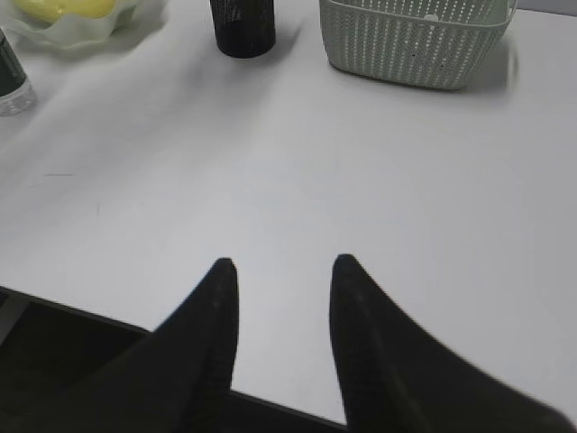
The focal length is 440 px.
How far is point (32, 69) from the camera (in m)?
0.538
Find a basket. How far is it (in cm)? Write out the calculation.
Position in the image: (417, 42)
Endpoints: (325, 44), (495, 44)
Size in the image = 495 - 325 = 170 px
Real size ≈ 17.6 cm
Depth = focal length × real size / size in the image = 440 × 17.6 / 170 = 45.6 cm
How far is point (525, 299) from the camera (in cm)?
34.9
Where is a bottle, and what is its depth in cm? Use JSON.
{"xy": [16, 92], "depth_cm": 47.1}
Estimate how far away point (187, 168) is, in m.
0.439
